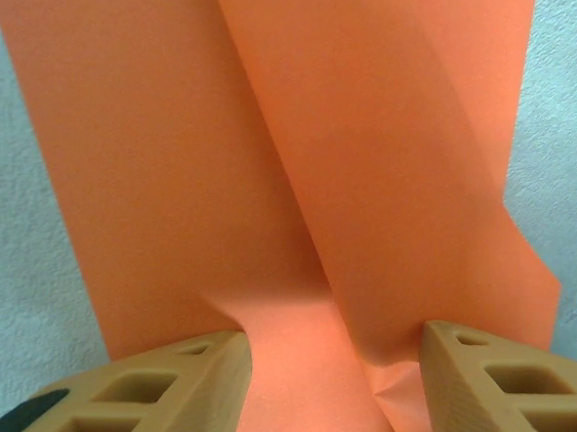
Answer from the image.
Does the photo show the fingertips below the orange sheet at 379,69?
Yes.

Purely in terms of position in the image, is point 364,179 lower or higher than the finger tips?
Point 364,179 is higher in the image.

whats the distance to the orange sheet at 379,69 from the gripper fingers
I estimate 6.2 cm.

